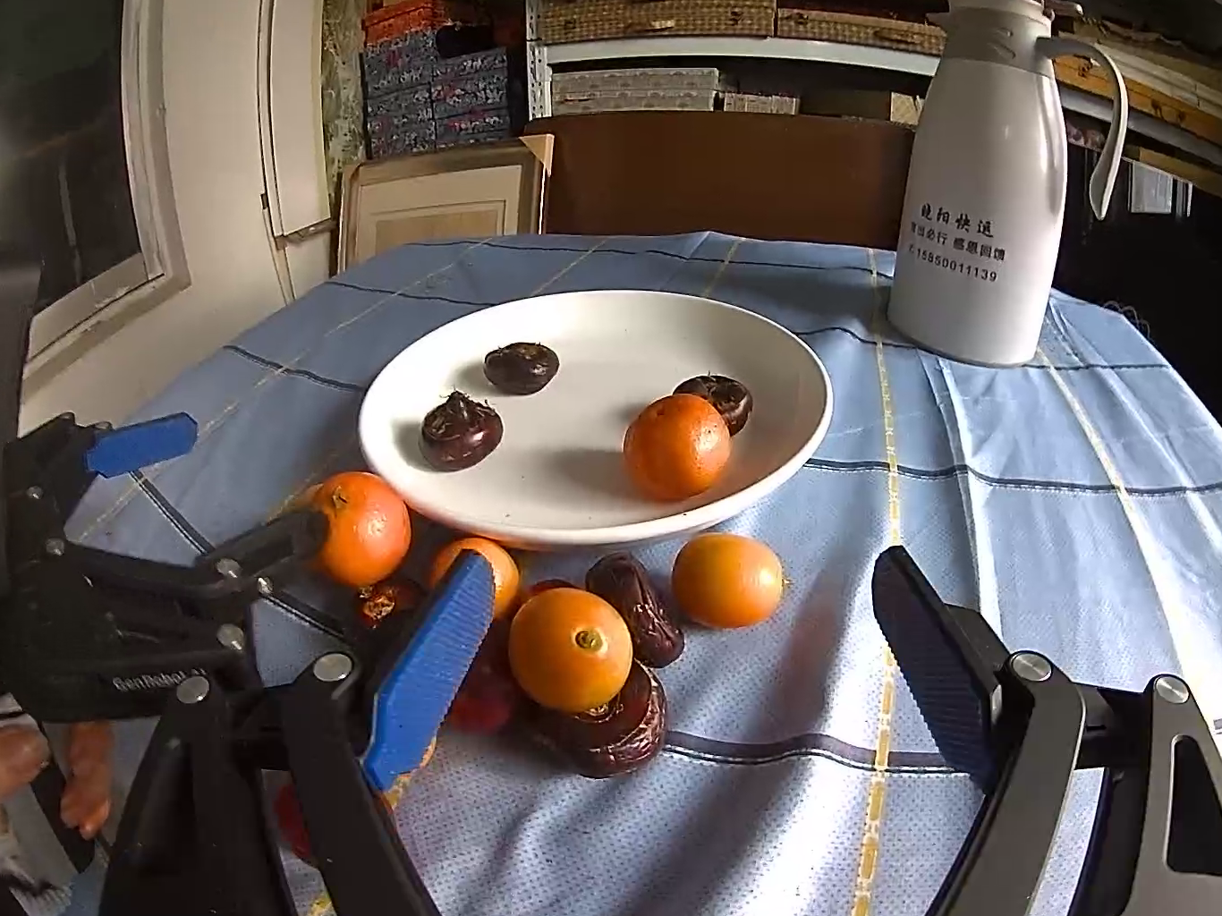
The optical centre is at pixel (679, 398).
Prompt: Assuming the axes x right, y down, z forward, what is the location of the jug in mm relative to the camera?
Response: (214, -138, 339)

